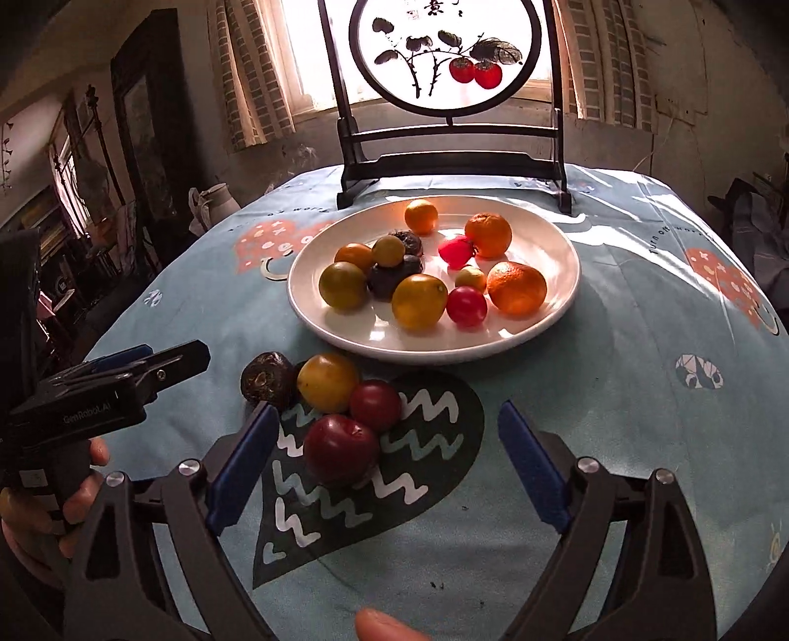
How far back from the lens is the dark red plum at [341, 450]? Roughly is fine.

5 inches

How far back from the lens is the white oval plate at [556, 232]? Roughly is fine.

10 inches

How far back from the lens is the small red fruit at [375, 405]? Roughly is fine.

6 inches

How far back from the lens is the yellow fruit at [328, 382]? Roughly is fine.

7 inches

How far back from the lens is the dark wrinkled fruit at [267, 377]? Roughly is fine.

8 inches

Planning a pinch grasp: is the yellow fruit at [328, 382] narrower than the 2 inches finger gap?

yes

